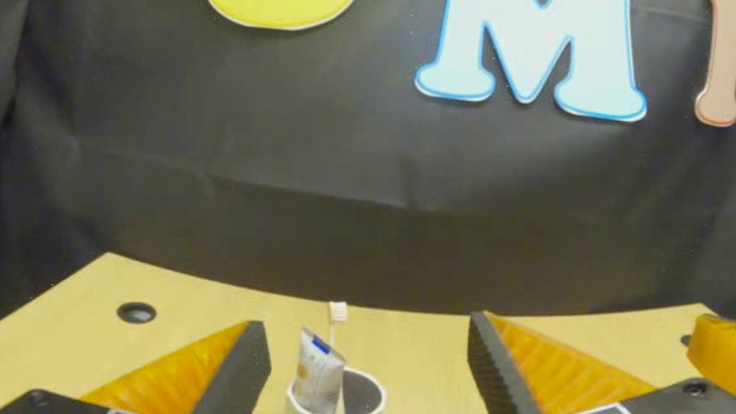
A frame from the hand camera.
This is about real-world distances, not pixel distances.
the spot at <323, 133> to the spot at <275, 151> straight line: 9cm
3D dist the spot at <163, 178> to the spot at <715, 196>: 110cm
camera-to-spot at <715, 196> distance: 67cm
